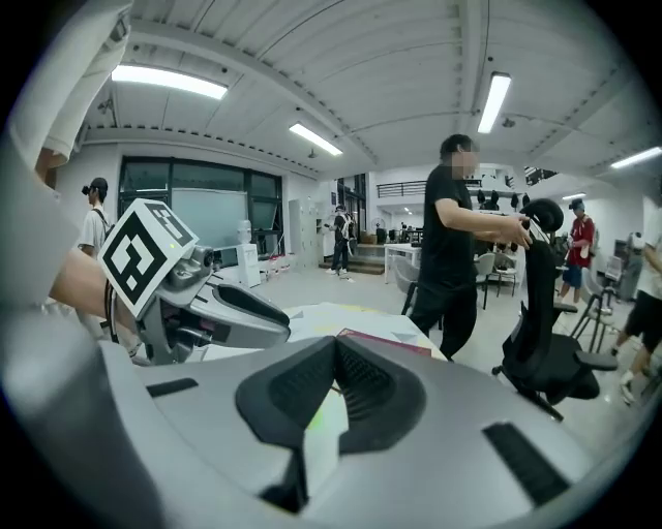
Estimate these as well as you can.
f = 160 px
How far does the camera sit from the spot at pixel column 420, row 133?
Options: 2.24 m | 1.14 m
2.24 m
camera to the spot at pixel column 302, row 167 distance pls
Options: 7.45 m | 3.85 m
3.85 m
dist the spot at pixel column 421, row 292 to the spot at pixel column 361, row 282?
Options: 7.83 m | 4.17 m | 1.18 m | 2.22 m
2.22 m
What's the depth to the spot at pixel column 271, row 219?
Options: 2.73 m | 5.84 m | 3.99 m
3.99 m
